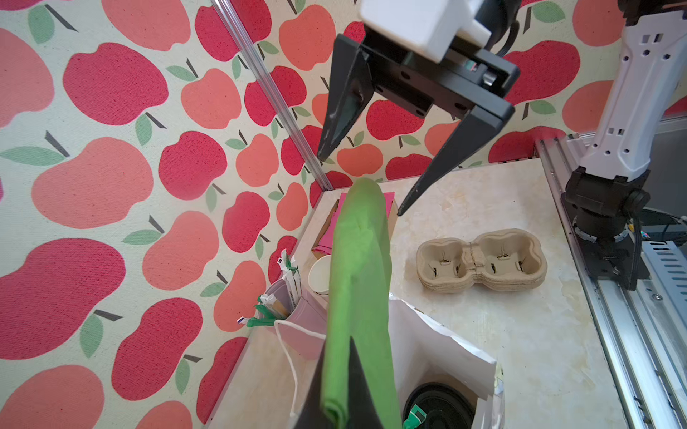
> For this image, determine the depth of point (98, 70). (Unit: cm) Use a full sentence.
Point (98, 70) is at a depth of 48.9 centimeters.
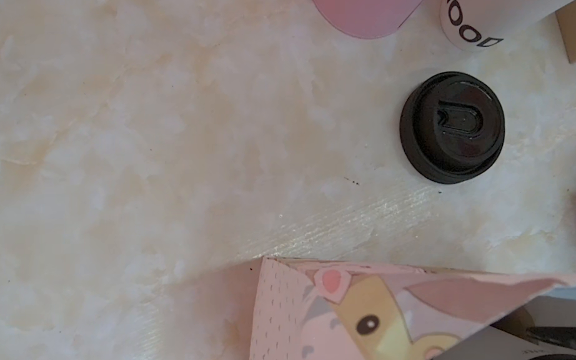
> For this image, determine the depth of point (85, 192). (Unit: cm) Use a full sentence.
Point (85, 192) is at a depth of 32.3 centimeters.
